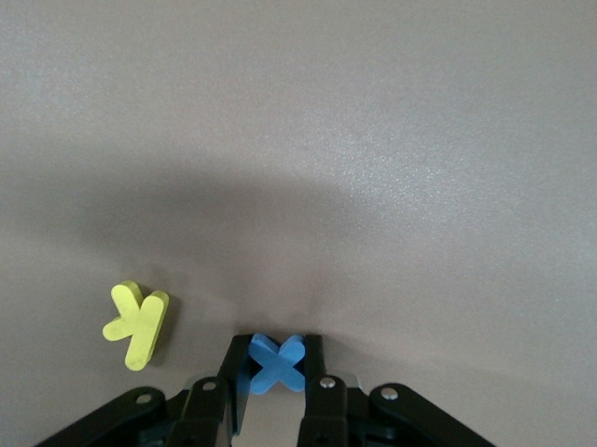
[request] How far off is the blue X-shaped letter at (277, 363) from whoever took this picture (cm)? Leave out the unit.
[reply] 14.7
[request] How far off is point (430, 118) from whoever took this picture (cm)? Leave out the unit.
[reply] 14.8
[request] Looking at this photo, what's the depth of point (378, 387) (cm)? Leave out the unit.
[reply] 11.3
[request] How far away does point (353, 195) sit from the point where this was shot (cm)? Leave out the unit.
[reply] 15.0
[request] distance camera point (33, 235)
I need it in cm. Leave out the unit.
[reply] 14.8
